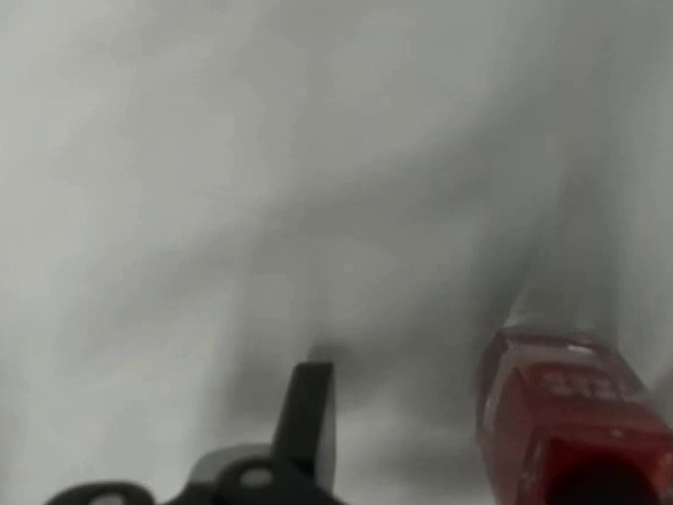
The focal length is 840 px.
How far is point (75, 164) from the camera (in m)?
0.17
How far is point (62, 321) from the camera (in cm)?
17.6
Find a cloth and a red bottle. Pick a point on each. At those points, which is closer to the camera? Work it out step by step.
Cloth: at (131, 124), depth ≈ 16.7 cm
Red bottle: at (564, 413), depth ≈ 14.2 cm
Comparison: 14.2 < 16.7
Closer: red bottle
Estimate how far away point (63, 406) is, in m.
0.18
